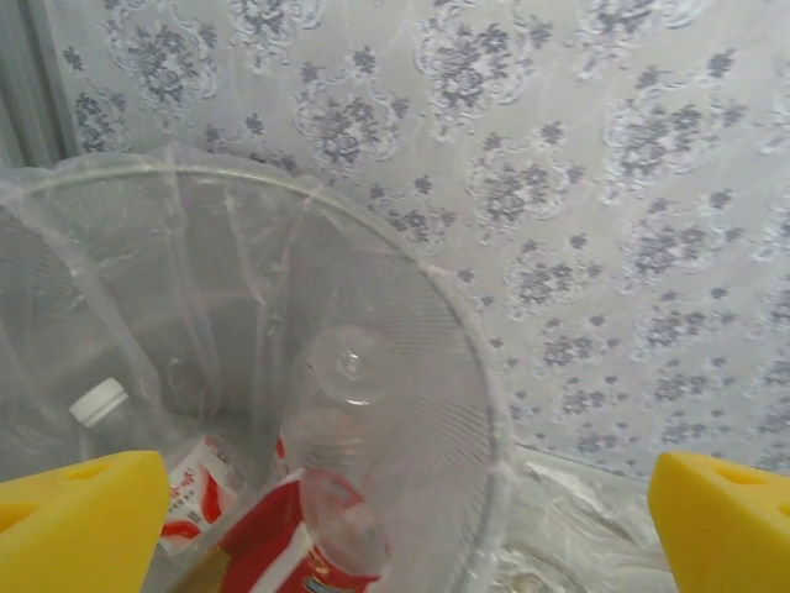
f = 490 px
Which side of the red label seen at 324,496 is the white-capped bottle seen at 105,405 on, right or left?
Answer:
Left
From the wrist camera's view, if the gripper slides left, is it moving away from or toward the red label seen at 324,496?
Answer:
Toward
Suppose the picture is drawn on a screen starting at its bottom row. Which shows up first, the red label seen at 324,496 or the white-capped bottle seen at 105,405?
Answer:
The red label
